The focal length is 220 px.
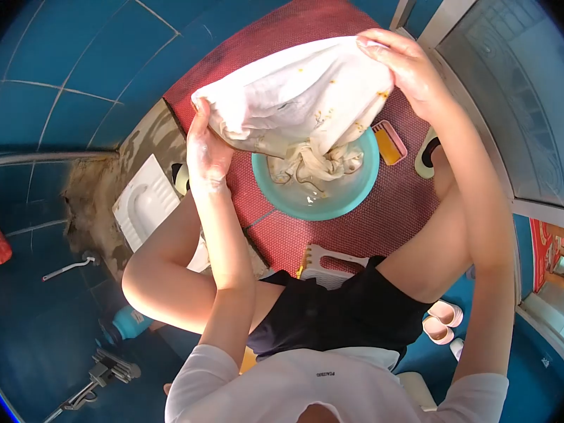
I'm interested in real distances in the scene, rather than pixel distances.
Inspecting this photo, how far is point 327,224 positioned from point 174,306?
52.6 cm

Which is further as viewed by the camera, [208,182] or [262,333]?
[262,333]

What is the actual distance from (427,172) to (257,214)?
590mm

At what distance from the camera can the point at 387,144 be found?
1.935ft

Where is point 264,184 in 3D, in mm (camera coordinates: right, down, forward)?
(-46, -73, 578)

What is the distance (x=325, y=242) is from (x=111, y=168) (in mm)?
1011

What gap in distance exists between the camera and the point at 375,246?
67.9 centimetres

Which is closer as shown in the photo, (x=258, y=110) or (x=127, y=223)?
(x=258, y=110)

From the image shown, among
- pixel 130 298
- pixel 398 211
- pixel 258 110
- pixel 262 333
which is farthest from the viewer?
pixel 398 211

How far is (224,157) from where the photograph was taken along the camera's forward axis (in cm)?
28.7

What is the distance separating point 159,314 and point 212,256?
141mm

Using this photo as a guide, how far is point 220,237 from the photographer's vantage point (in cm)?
32.4

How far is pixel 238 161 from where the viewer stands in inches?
28.33

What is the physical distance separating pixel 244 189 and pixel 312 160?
29.1 cm

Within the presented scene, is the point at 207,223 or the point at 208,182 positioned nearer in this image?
the point at 208,182

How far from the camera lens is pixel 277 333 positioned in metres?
0.379

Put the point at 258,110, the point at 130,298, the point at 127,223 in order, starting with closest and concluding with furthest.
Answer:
the point at 258,110 < the point at 130,298 < the point at 127,223

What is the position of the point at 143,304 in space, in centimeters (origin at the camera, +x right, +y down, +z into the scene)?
(-23.3, 15.6, 28.6)

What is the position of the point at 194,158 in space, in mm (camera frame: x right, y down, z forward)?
(-112, -68, 256)

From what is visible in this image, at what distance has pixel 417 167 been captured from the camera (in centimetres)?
58.5

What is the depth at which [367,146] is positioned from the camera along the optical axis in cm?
52.9

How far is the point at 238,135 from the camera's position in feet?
0.950

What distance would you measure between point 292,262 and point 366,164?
0.400 metres
